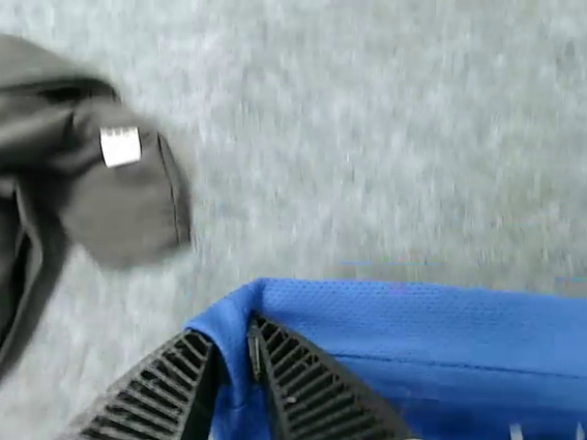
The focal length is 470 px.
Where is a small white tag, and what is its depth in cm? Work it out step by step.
Location: (120, 142)
Edge pixels: (102, 148), (140, 144)
Size in the image = sqrt((140 - 102)^2 + (148 - 144)^2) = 38 px
Real size: about 1.7 cm
Depth = focal length * real size / size in the image = 470 * 1.7 / 38 = 21.0 cm
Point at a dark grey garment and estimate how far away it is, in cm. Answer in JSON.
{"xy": [26, 173], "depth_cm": 20.4}
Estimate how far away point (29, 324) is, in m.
0.197
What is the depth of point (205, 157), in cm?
20.7
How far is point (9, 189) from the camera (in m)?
0.199
